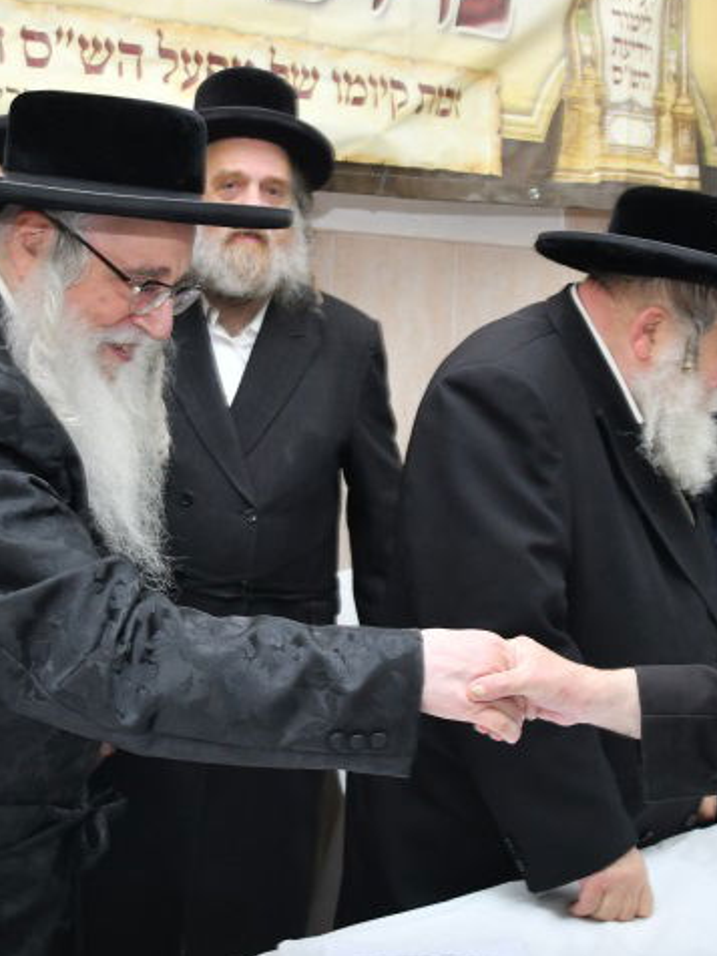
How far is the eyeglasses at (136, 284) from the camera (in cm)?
137.5
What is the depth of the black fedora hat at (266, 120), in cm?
224.0
